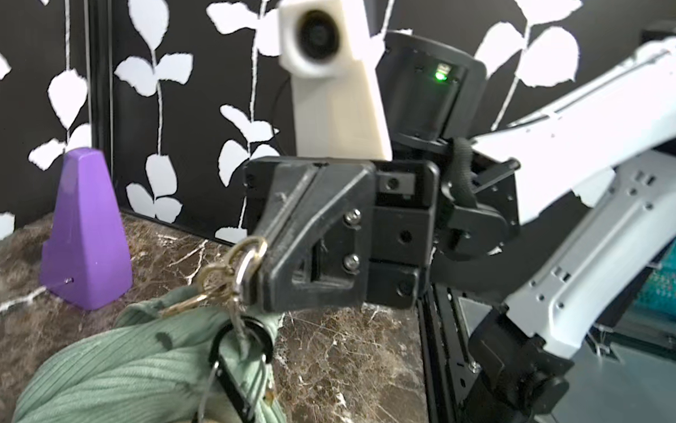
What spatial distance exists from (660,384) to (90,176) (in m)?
0.925

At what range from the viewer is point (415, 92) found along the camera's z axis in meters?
0.239

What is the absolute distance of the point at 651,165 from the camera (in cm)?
39.1

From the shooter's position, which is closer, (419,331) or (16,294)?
(16,294)

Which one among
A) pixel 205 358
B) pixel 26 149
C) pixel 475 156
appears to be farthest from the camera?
pixel 26 149

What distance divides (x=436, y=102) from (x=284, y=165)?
11.2 cm

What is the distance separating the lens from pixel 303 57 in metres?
0.167

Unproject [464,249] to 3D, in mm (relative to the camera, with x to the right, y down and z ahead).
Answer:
(81, 25, 274)

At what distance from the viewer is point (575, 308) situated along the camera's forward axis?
406 mm

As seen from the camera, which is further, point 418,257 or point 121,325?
point 418,257

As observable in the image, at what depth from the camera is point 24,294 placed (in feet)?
1.521

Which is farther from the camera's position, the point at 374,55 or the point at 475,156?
the point at 475,156

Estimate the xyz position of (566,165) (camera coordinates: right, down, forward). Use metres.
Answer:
(0.158, -0.029, 0.309)

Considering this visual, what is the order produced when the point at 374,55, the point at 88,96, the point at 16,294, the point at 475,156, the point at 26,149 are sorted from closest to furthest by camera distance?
1. the point at 374,55
2. the point at 475,156
3. the point at 16,294
4. the point at 26,149
5. the point at 88,96

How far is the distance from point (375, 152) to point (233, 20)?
592 millimetres

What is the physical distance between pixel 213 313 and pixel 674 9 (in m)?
0.755

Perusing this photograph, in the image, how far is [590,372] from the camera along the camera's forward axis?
2.254 feet

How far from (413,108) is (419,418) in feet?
1.289

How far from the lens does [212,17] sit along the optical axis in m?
0.675

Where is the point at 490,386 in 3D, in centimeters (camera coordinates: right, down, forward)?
(16.7, 18.7, 46.2)

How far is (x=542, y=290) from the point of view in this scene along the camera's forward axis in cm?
42.0

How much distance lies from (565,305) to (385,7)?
1.585 ft

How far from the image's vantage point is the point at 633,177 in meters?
0.400
